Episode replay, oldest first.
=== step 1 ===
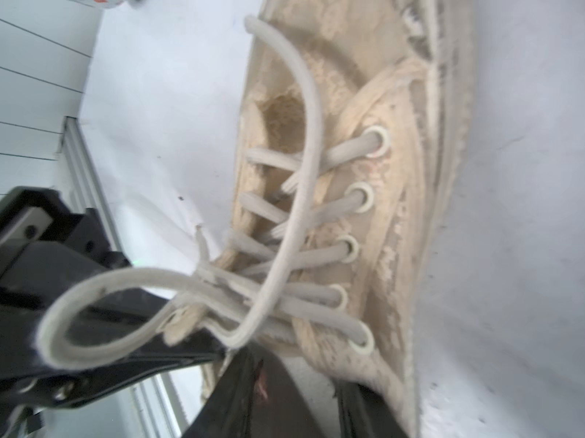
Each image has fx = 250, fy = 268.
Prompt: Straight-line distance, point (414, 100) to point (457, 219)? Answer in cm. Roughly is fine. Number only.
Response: 5

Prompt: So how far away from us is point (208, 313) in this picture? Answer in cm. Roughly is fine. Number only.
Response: 8

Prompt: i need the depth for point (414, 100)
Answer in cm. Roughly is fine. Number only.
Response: 7

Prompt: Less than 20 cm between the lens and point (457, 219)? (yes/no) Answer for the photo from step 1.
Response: yes

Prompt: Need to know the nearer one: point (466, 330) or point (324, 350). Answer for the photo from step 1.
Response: point (324, 350)

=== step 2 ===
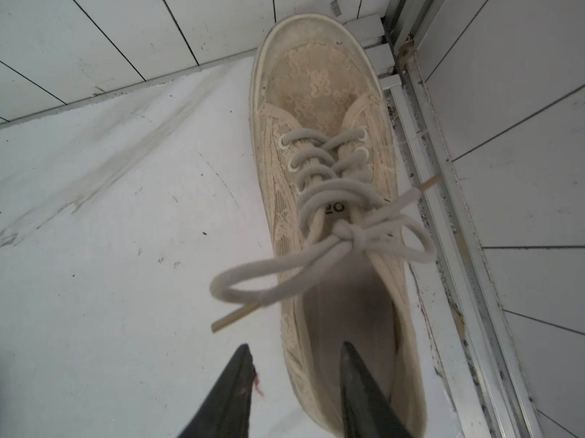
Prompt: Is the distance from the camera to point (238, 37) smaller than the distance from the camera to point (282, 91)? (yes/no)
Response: no

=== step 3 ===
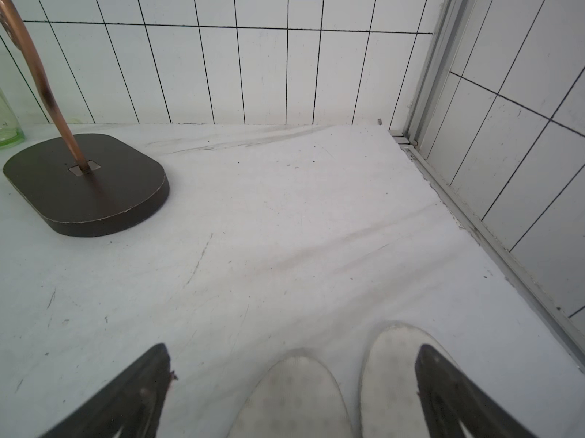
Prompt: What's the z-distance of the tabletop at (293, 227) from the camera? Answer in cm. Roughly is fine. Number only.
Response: 26

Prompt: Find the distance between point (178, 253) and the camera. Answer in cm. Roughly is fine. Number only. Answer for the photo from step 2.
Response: 19

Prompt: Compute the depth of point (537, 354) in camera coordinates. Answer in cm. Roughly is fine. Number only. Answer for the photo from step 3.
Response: 17

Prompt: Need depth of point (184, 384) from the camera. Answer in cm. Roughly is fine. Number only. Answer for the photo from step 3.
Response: 16

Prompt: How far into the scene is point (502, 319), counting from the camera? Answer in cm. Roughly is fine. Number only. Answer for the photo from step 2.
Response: 19

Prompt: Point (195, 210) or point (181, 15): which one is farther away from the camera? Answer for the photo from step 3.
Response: point (181, 15)

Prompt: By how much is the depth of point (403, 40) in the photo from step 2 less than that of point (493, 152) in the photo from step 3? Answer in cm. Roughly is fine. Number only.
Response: 11

